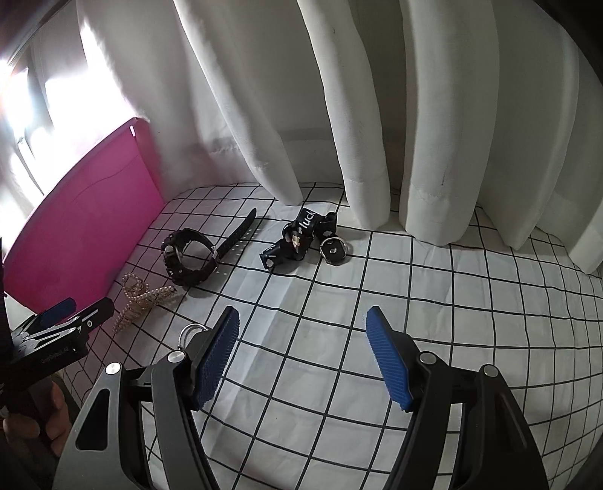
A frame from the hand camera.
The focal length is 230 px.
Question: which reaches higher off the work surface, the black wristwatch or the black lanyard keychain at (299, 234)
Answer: It's the black wristwatch.

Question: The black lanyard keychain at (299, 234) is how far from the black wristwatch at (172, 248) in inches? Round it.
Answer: I get 5 inches.

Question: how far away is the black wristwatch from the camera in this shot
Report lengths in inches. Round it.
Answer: Maybe 9 inches.

